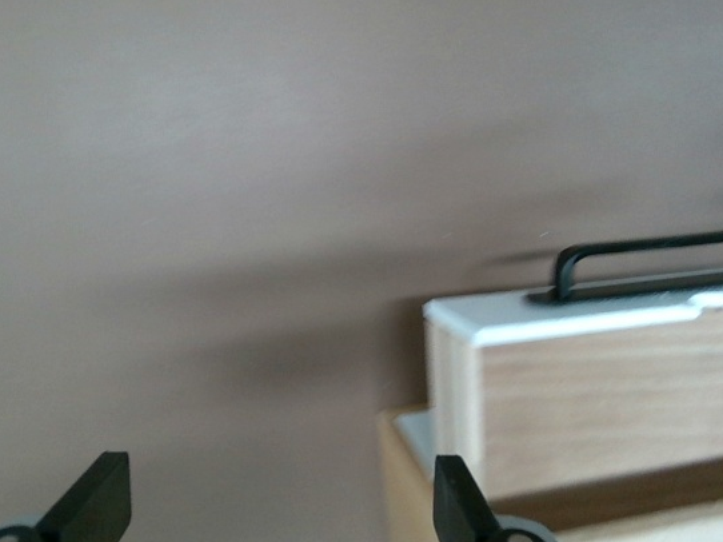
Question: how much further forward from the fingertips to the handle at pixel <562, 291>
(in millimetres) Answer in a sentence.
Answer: The fingertips would come level with the handle at pixel <562, 291> after a forward move of 170 millimetres.

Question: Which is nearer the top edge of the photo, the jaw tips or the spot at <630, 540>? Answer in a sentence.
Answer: The jaw tips are nearer the top of the photo than the spot at <630, 540>.

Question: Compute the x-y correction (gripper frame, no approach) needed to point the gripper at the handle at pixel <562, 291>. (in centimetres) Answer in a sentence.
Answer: The in-plane displacement from the gripper axis to the handle at pixel <562, 291> amounts to 16.8 centimetres right and 3.4 centimetres up.

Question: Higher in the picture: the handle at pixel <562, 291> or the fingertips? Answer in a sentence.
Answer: The handle at pixel <562, 291> is higher in the picture.

